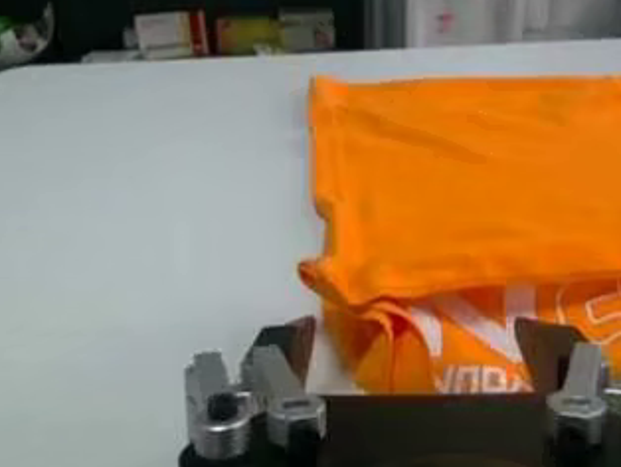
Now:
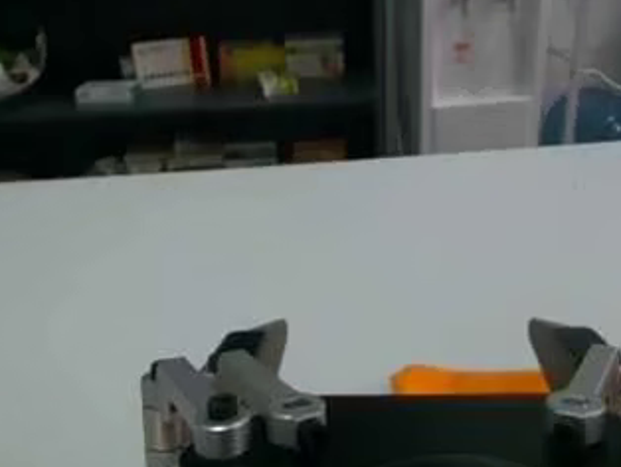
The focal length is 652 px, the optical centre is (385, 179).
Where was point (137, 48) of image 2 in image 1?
[140, 20]
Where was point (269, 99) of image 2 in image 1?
hidden
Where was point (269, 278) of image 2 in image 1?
[273, 114]
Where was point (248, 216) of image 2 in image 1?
[254, 83]
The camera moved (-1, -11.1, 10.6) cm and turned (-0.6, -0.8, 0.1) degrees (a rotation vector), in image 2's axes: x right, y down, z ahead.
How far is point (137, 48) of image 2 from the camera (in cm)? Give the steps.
In image 1: (140, 20)
Lens distortion: small
With the camera's turn undone = (140, 20) rotated by (0.6, 0.8, -0.1) degrees = (149, 14)
Parallax in y = 14 - 48 = -34 px
Pixels from centre = 14 - 179 = -165 px
Depth = (focal length * move down - pixels from centre * move ahead) / parallax = (652 * (-11.1) - (-165) * 10.6) / (-34) = (-7237.2 - (-1749)) / (-34) = -5488.2 / (-34) = 161.4 cm
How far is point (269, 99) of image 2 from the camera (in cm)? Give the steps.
In image 1: hidden, so can't triangulate
Estimated depth ~ 153.3 cm
